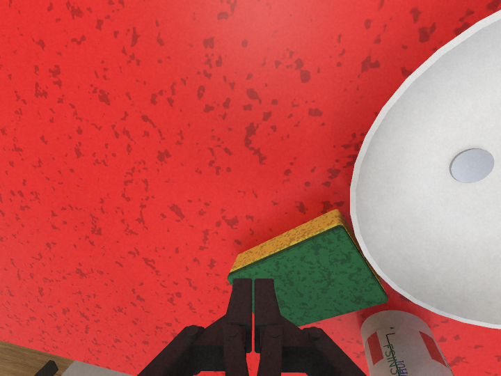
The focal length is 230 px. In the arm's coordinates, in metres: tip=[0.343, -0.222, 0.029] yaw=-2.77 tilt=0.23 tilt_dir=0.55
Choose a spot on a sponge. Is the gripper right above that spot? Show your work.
Sponge: pixel (314, 271)
Where the gripper would land: (273, 224)
Error right in the picture ≈ 0.032 m
Error up in the picture ≈ -0.015 m
Picture right, in the arm's axes = (cos(yaw), sin(yaw)) = (cos(-2.77), sin(-2.77)) = (-0.932, -0.363)
Picture up, in the arm's axes = (-sin(yaw), cos(yaw)) = (0.363, -0.932)
Move = error right × picture right + error up × picture up = 0.032 × (-0.932, -0.363) + (-0.015) × (0.363, -0.932) = (-0.035, 0.002) m
New position = tip + move = (0.343, -0.222) + (-0.035, 0.002) = (0.308, -0.220) m
Distance to move = √((-0.035)² + 0.002²) = 0.035 m
Lined up (within 0.02 m)? 0.035 ≥ 0.02, so no
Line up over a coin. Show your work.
Coin: pixel (472, 165)
Where the gripper would land: (273, 224)
Error right in the picture ≈ 0.113 m
Error up in the picture ≈ 0.057 m
Picture right, in the arm's axes = (cos(yaw), sin(yaw)) = (cos(-2.77), sin(-2.77)) = (-0.932, -0.363)
Picture up, in the arm's axes = (-sin(yaw), cos(yaw)) = (0.363, -0.932)
Move = error right × picture right + error up × picture up = 0.113 × (-0.932, -0.363) + 0.057 × (0.363, -0.932) = (-0.085, -0.094) m
New position = tip + move = (0.343, -0.222) + (-0.085, -0.094) = (0.258, -0.316) m
Distance to move = √((-0.085)² + (-0.094)²) = 0.127 m
Already lined up (within 0.02 m)? 0.127 ≥ 0.02, so no
